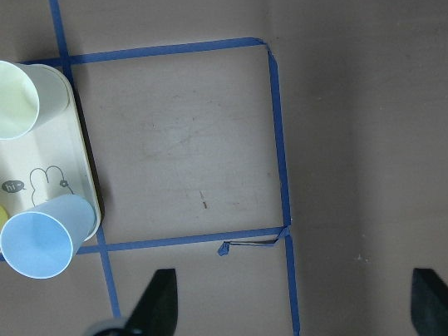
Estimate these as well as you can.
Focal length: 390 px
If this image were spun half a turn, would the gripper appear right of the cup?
no
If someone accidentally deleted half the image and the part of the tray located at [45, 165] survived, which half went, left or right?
right
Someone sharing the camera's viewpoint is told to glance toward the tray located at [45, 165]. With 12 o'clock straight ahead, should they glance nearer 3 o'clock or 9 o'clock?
9 o'clock
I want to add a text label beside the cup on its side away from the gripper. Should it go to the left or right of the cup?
left
